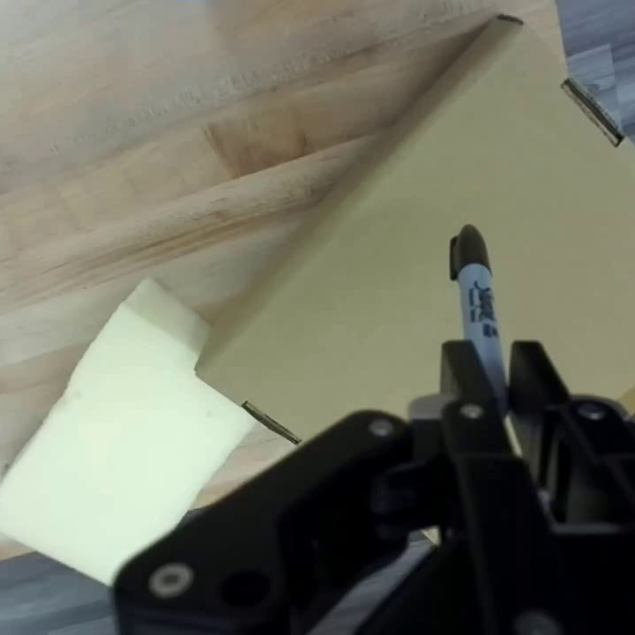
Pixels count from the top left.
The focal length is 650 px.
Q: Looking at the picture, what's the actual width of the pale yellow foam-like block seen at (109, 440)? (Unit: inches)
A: 5.1 in
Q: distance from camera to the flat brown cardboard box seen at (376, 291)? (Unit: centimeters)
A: 41.1 cm
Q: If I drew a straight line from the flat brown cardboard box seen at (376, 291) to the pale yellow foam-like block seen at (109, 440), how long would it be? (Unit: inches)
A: 9.9 in
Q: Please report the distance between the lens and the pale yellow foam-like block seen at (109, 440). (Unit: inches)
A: 19.7 in
